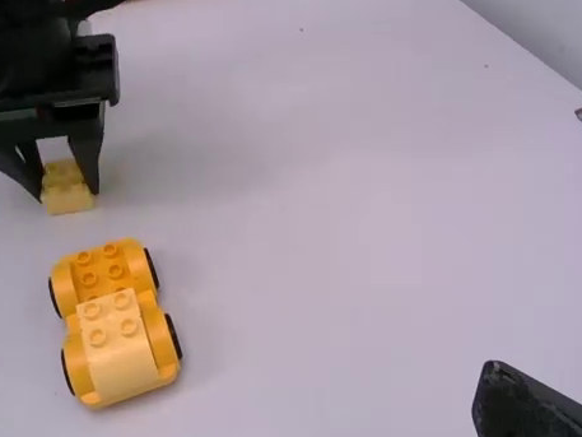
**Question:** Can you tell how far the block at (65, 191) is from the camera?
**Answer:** 34.1 centimetres

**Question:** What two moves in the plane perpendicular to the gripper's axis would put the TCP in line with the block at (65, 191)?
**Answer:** 11.4 centimetres left, then 6.5 centimetres down

